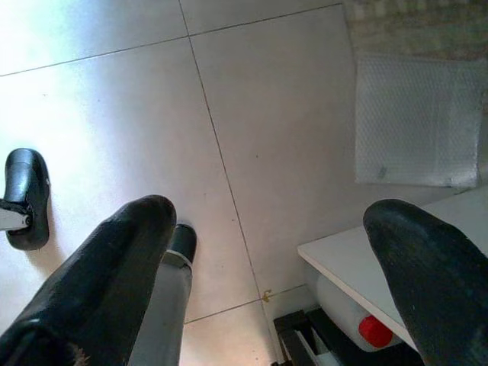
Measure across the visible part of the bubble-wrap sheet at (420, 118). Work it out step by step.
True span ≈ 26.9 cm
Edges: (418, 184), (423, 60)
Span in the image = √((423 − 418)² + (184 − 60)²) = 124 px
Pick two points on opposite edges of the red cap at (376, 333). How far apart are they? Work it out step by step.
True span ≈ 4.7 cm
Edges: (361, 321), (388, 343)
Span in the image = √((388 − 361)² + (343 − 321)²) = 35 px
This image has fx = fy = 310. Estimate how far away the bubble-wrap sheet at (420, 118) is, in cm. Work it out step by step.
Distance = focal length × true span ÷ span in the image = 310 × 26.9 ÷ 124 = 67.2 cm
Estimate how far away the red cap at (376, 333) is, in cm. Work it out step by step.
Distance = focal length × true span ÷ span in the image = 310 × 4.7 ÷ 35 = 41.6 cm
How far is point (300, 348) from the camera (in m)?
0.575
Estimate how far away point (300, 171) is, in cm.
65.1
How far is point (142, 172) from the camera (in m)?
0.604
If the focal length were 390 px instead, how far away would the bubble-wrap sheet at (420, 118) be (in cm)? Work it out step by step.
Distance = focal length × true span ÷ span in the image = 390 × 26.9 ÷ 124 = 84.6 cm
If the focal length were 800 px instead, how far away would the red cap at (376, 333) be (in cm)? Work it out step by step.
Distance = focal length × true span ÷ span in the image = 800 × 4.7 ÷ 35 = 107.4 cm
